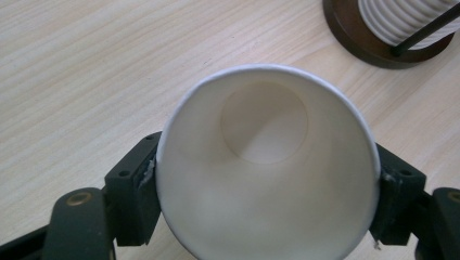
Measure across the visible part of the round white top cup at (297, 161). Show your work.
Physical span ≈ 6.9 cm
Edge pixels: (157, 160), (379, 162)
Span in pixels = √((379 - 157)² + (162 - 160)²) = 222 px
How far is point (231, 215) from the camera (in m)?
0.092
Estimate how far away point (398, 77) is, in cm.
18.3
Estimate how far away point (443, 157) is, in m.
0.173
